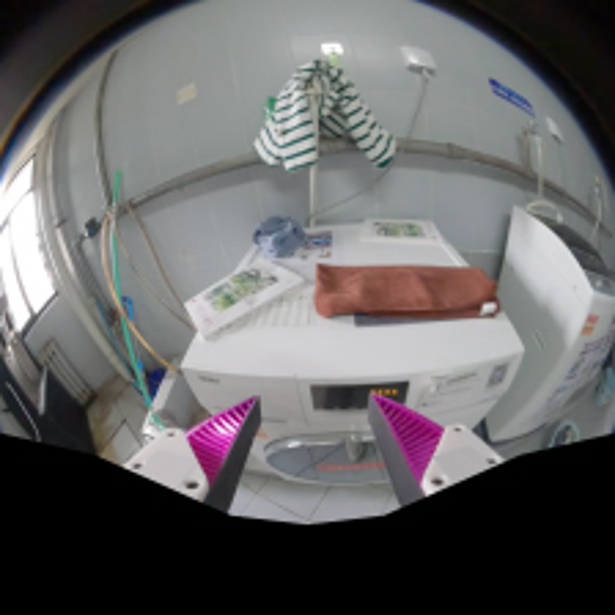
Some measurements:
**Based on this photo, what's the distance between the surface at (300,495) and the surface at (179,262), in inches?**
50.2in

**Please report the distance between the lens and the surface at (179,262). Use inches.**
38.0in

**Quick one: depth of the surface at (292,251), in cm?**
64.9cm

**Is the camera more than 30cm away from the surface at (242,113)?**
yep

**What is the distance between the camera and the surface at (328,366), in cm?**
32.7cm

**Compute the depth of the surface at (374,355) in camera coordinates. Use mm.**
328mm

